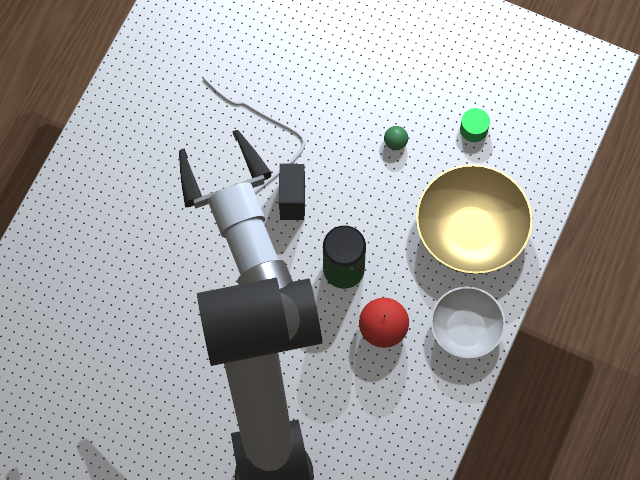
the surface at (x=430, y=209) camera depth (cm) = 246
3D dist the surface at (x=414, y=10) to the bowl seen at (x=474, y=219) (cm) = 39
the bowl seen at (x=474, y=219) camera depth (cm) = 247
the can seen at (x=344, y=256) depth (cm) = 232
